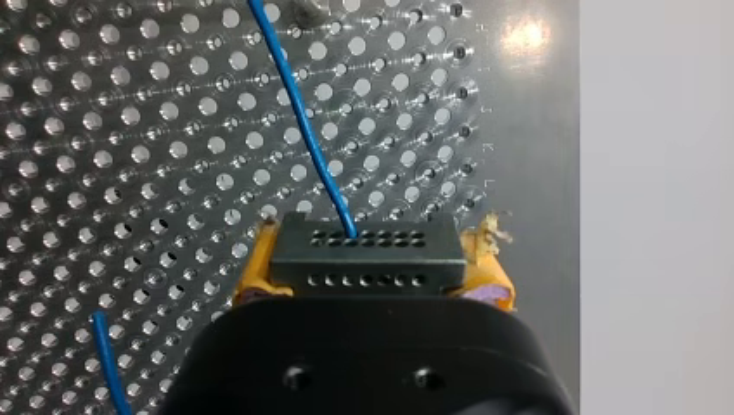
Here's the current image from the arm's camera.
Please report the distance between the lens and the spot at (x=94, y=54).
That's 260 mm.
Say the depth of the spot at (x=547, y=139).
Maybe 280 mm.
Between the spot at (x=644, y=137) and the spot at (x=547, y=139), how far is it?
~55 mm
